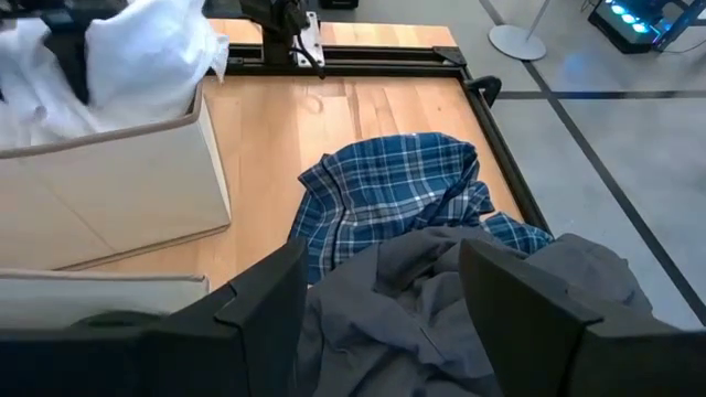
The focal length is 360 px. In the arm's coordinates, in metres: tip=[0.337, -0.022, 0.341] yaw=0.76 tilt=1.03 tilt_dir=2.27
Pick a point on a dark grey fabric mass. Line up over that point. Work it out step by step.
Dark grey fabric mass: pixel (391, 345)
Going straight down, the gripper lands: below the picture
Error right in the picture: about 0.039 m
Error up in the picture: about 0.036 m
Picture right, in the arm's axes = (cos(yaw), sin(yaw)) = (cos(0.76), sin(0.76)) = (0.725, 0.689)
Picture up, in the arm's axes = (-sin(yaw), cos(yaw)) = (-0.689, 0.725)
Move = error right * picture right + error up * picture up = 0.039 * (0.725, 0.689) + 0.036 * (-0.689, 0.725) = (0.003, 0.053) m
New position = tip + move = (0.337, -0.022) + (0.003, 0.053) = (0.340, 0.031) m
Length of the move = sqrt(0.003^2 + 0.053^2) = 0.053 m
Lined up to begin with (within 0.02 m)? 0.053 >= 0.02, so no
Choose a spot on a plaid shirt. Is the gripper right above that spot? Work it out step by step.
Plaid shirt: pixel (395, 186)
Going straight down, the gripper lands: below the picture
Error right in the picture: about 0.057 m
Error up in the picture: about 0.223 m
Picture right, in the arm's axes = (cos(yaw), sin(yaw)) = (cos(0.76), sin(0.76)) = (0.725, 0.689)
Picture up, in the arm's axes = (-sin(yaw), cos(yaw)) = (-0.689, 0.725)
Move = error right * picture right + error up * picture up = 0.057 * (0.725, 0.689) + 0.223 * (-0.689, 0.725) = (-0.112, 0.201) m
New position = tip + move = (0.337, -0.022) + (-0.112, 0.201) = (0.225, 0.179) m
Length of the move = sqrt((-0.112)^2 + 0.201^2) = 0.230 m
Lined up (within 0.02 m)? 0.230 >= 0.02, so no
